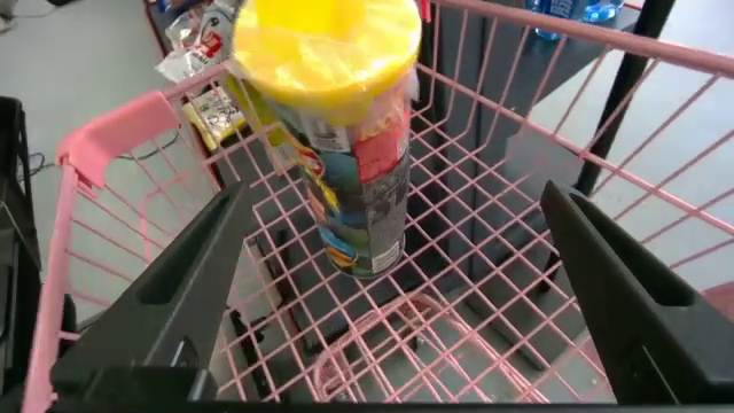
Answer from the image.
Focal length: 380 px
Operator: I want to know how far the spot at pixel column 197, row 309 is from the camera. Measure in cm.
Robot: 8.3 centimetres
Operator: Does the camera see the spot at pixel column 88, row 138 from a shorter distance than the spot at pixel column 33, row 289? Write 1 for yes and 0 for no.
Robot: 1
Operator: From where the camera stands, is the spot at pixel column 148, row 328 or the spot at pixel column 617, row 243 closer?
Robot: The spot at pixel column 148, row 328
